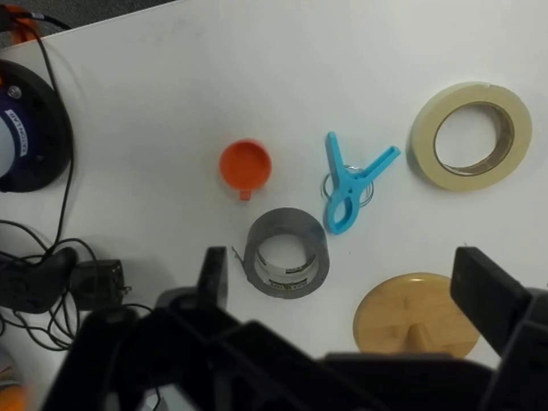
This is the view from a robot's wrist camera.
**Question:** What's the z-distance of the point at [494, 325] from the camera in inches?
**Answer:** roughly 5.3 inches

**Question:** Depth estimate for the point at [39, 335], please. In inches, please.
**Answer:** roughly 23.9 inches

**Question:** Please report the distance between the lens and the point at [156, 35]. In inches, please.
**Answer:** roughly 17.5 inches

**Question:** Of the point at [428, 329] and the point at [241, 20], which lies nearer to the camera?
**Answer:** the point at [241, 20]

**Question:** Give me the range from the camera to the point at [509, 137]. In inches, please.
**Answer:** roughly 18.4 inches

